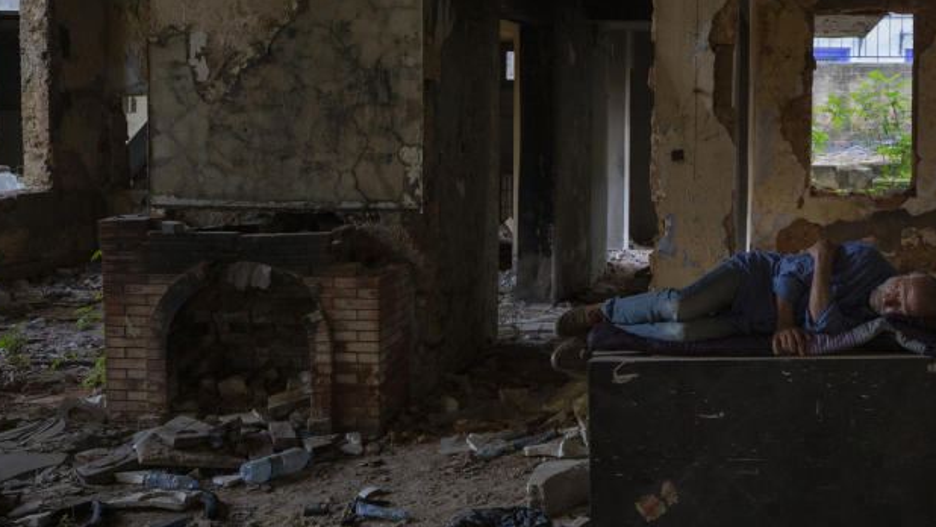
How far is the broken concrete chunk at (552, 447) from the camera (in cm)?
565.6
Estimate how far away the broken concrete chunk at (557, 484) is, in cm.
484.4
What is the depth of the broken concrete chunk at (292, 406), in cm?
614.8
